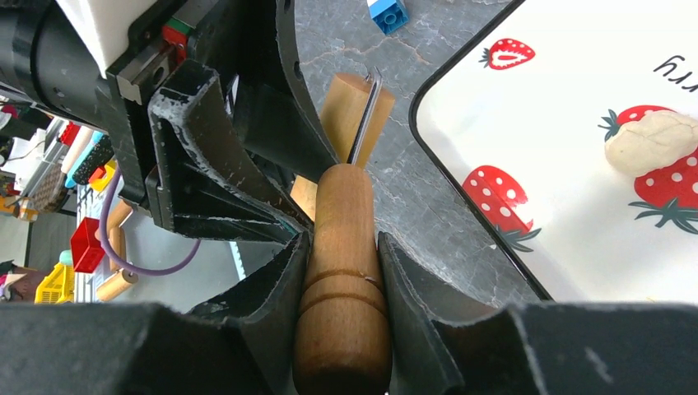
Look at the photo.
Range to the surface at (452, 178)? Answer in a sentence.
The distance between the lens and the surface at (452, 178) is 0.300 m.

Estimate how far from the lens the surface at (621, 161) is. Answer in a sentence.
The picture puts the surface at (621, 161) at a depth of 0.225 m.

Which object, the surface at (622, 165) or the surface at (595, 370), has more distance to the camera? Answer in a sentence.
Of the surface at (622, 165) and the surface at (595, 370), the one sitting further away is the surface at (622, 165).

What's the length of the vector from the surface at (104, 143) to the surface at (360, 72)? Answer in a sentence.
The 3D distance between the surface at (104, 143) and the surface at (360, 72) comes to 0.686 m.

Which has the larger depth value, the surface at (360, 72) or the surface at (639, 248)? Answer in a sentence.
Of the pair the surface at (360, 72) and the surface at (639, 248), the one farther out is the surface at (360, 72).

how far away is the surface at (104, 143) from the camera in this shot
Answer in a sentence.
Relative to the camera, the surface at (104, 143) sits at a depth of 0.805 m.

